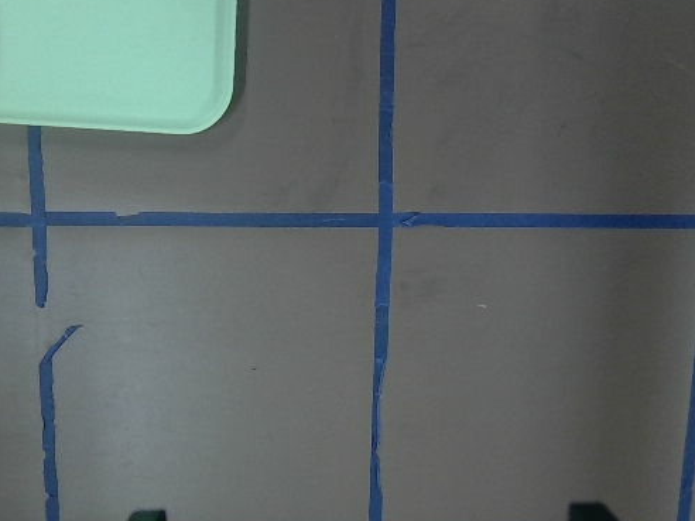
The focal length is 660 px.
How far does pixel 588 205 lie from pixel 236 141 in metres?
0.248

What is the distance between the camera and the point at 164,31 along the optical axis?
0.435m

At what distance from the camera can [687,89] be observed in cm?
46.5

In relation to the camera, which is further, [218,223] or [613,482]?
[613,482]

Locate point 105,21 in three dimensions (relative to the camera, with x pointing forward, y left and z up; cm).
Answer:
(43.2, 16.0, 15.8)

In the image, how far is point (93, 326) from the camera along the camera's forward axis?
450 millimetres

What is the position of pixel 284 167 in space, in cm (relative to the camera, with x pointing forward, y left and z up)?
(45.1, 4.3, 6.4)

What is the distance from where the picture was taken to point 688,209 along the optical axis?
473 mm

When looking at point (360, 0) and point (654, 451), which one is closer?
point (360, 0)

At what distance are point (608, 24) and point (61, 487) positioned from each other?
0.500m

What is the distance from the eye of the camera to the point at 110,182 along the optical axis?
0.444 meters

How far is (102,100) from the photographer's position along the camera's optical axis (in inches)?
17.17

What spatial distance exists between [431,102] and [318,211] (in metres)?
0.106

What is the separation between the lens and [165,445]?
460mm

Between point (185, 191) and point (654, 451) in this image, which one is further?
point (654, 451)

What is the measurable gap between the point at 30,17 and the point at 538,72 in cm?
34.2

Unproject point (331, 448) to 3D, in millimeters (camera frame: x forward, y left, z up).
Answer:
(469, 12, -136)

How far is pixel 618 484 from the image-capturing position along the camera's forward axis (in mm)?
486

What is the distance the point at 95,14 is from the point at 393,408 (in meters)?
0.337

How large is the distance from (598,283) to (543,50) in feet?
0.543

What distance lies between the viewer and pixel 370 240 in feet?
1.506
